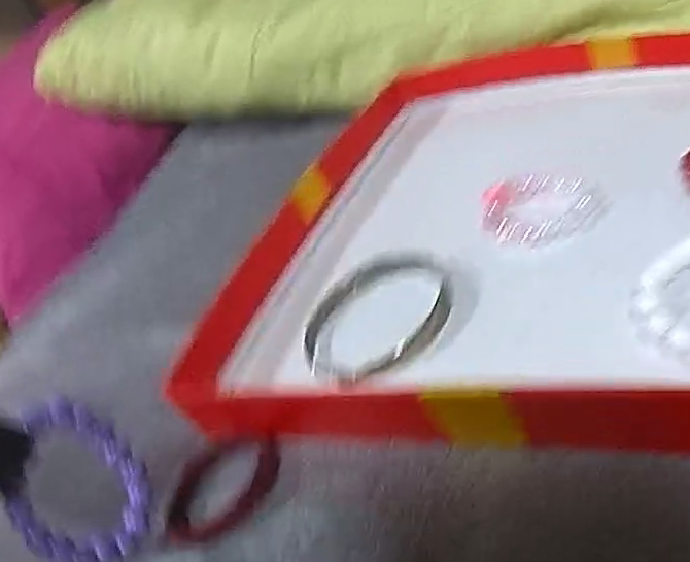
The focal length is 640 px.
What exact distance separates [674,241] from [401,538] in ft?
0.466

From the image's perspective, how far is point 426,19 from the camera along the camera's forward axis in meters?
0.394

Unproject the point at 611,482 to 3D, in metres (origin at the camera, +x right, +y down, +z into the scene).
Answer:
(0.070, 0.052, 0.150)

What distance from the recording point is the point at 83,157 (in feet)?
1.883

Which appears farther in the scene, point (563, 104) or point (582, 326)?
point (563, 104)

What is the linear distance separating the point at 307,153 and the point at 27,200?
0.294 m

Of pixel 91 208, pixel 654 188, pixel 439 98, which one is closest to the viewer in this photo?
pixel 654 188

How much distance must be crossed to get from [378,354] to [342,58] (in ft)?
0.883

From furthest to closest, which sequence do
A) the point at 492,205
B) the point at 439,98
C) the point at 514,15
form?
the point at 439,98 > the point at 514,15 > the point at 492,205

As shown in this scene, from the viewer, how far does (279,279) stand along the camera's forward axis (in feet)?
1.011

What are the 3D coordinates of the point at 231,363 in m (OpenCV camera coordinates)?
(-0.051, 0.034, 0.276)

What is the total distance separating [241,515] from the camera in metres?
0.206

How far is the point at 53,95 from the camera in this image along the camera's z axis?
587 mm

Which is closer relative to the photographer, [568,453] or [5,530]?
[568,453]

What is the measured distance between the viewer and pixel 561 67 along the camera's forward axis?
0.353 m

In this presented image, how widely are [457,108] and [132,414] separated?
10.17 inches

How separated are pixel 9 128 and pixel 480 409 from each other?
24.34 inches

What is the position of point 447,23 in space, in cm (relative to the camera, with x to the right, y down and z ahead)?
(5.7, -17.2, 38.9)

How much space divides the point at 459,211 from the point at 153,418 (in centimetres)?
17.0

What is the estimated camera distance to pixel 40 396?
0.383 metres

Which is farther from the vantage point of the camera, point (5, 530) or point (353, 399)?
point (5, 530)

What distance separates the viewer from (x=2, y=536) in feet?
0.942

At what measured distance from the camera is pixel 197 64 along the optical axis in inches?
18.74
